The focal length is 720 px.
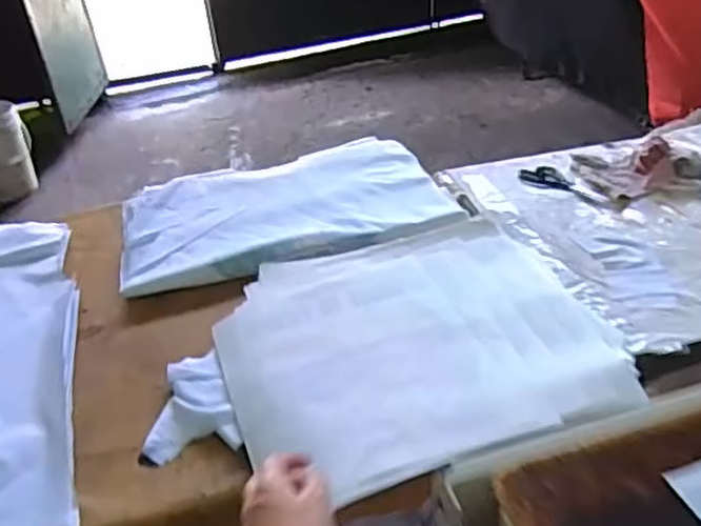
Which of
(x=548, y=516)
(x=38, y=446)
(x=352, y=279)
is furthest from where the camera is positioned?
(x=352, y=279)

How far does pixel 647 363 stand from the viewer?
979mm

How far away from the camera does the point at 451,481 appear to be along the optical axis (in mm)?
617

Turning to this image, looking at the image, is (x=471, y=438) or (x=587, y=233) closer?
(x=471, y=438)

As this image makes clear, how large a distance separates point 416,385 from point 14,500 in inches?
18.32

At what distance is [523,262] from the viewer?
99.9 cm

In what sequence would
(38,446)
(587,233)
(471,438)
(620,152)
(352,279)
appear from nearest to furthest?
(471,438) → (38,446) → (352,279) → (587,233) → (620,152)

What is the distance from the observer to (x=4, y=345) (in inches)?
40.52

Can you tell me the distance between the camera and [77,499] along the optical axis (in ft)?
2.632

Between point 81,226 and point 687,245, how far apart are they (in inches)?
41.88

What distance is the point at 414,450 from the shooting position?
770 mm

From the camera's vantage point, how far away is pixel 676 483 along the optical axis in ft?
1.881

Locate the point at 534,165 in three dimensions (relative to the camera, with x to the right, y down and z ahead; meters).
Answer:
(0.369, -0.196, 1.448)

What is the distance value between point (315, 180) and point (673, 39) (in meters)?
1.862

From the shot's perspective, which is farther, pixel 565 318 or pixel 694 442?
pixel 565 318

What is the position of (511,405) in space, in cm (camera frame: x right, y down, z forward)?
(17.6, 15.7, 79.2)

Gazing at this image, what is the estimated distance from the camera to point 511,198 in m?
1.341

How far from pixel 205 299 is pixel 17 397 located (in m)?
0.291

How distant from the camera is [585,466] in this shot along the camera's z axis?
57.9cm

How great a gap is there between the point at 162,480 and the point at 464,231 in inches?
21.81

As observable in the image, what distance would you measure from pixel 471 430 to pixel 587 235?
0.578 metres

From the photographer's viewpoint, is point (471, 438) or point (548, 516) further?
point (471, 438)

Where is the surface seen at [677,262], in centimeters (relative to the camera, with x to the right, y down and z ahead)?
(52.5, -0.1, 115.8)
